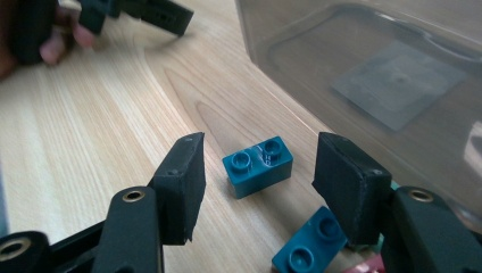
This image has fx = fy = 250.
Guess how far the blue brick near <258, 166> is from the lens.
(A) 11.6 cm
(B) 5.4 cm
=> A
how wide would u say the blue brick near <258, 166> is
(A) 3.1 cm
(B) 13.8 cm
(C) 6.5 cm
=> A
